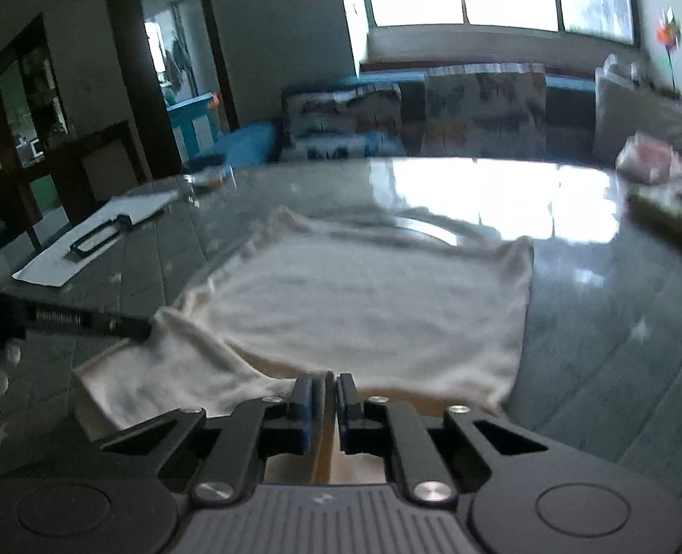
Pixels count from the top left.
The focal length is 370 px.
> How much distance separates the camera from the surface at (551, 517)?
1.7 inches
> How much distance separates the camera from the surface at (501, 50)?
75.7 inches
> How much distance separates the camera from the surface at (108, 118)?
87.9 inches
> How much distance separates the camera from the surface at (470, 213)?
15.7 inches
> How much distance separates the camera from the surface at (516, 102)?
56.8 inches
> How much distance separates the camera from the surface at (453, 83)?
60.2 inches
